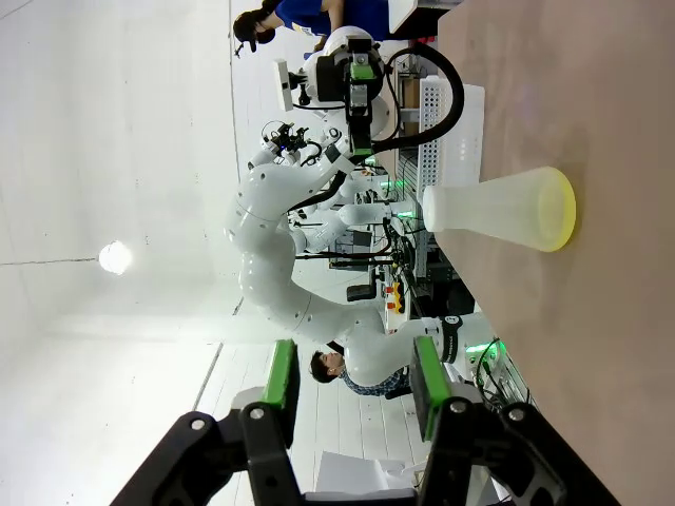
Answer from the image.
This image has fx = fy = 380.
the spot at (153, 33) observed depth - 3.29 m.
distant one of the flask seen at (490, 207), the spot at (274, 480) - The flask seen at (490, 207).
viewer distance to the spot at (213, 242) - 4.41 m.
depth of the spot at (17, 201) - 3.02 m.
